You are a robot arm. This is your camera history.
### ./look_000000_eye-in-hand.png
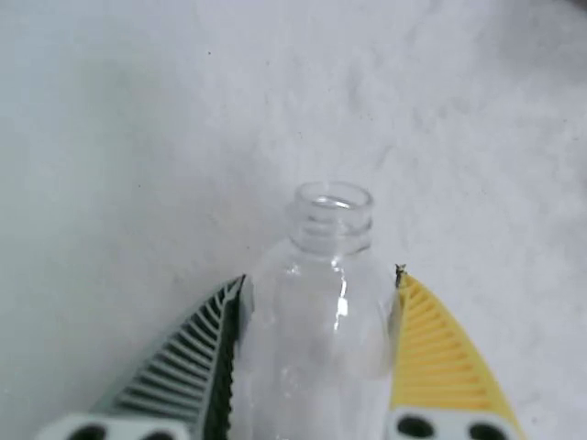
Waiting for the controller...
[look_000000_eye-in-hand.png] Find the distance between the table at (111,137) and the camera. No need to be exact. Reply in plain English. 190 mm or so.
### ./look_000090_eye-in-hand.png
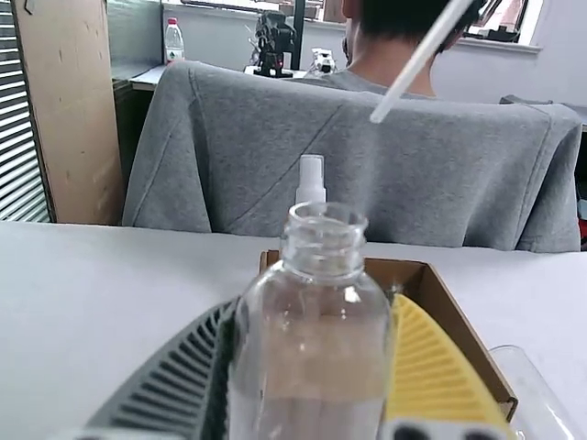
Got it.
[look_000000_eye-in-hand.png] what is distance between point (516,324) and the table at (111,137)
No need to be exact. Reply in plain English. Best guess: 184 mm.
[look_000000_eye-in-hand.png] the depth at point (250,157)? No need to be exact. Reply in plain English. Estimated at 176 mm.
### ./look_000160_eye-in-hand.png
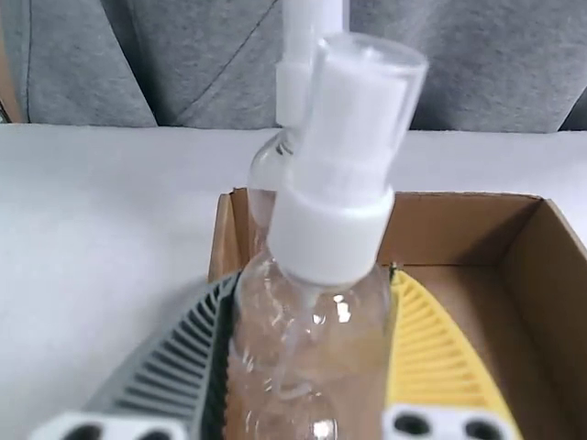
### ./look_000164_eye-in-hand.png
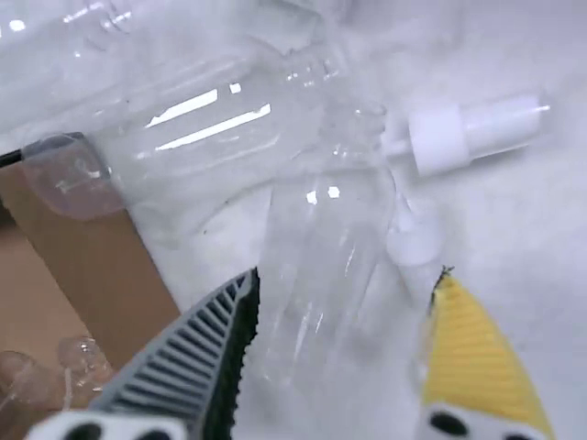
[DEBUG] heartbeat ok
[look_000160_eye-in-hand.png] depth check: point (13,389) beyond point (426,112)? No
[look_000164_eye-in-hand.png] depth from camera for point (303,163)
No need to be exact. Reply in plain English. Somewhere near 174 mm.
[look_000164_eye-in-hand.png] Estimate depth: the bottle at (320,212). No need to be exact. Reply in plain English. Estimated at 181 mm.
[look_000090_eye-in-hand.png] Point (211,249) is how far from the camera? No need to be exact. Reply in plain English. The depth is 535 mm.
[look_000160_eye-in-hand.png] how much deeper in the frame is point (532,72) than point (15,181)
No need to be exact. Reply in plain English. by 58 mm
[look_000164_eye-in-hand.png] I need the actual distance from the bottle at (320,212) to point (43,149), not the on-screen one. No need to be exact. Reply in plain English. 114 mm or so.
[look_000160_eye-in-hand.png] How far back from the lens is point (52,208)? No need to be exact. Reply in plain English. The camera is 331 mm from point (52,208).
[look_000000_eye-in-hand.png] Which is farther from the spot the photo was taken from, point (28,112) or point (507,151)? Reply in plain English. The more distant is point (28,112).
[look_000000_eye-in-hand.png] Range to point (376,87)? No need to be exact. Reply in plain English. Around 169 mm.
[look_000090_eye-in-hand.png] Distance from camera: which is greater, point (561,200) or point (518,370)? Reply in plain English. Looks like point (561,200).
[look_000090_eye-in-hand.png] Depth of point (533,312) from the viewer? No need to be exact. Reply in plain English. About 478 mm from the camera.
